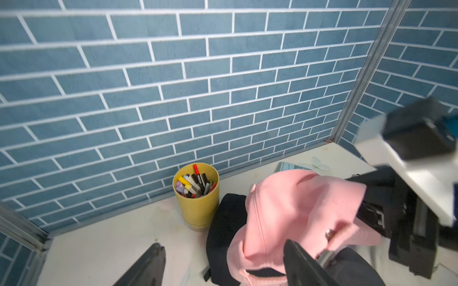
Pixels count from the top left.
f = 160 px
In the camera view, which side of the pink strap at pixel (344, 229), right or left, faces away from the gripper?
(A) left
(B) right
B
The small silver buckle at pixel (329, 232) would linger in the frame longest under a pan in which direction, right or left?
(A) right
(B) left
A
